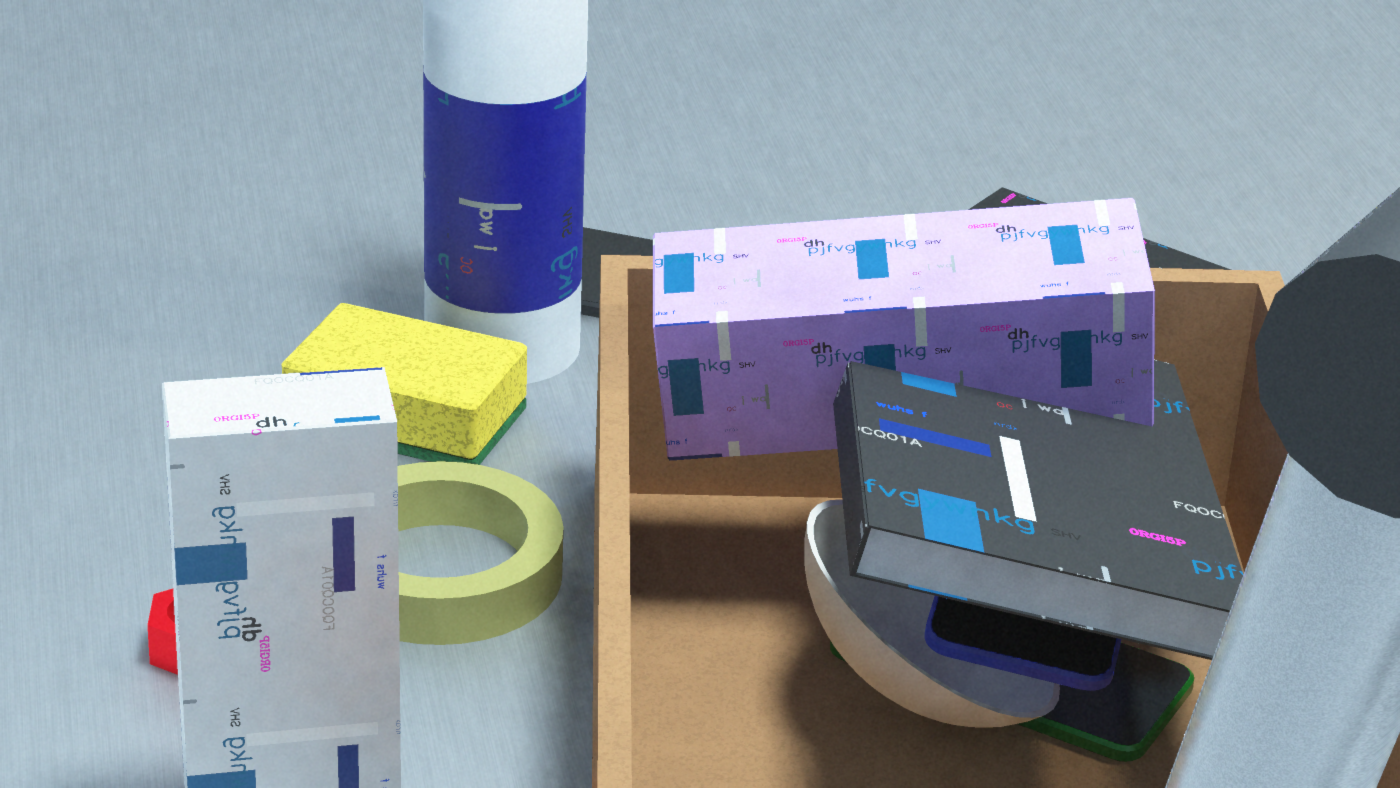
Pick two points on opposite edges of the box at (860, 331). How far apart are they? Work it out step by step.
Real size ≈ 20.1 cm
Opposite edges: (655, 347), (1154, 310)
Size in the image = √((1154 − 655)² + (347 − 310)²) = 500 px
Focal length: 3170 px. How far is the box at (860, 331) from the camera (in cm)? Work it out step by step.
Depth = focal length × real size ÷ size in the image = 3170 × 20.1 ÷ 500 = 127.4 cm
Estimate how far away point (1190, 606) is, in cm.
117.8
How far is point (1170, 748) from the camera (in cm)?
129.4
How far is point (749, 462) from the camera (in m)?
1.433
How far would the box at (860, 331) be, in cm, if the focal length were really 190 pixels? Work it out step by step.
Depth = focal length × real size ÷ size in the image = 190 × 20.1 ÷ 500 = 7.6 cm
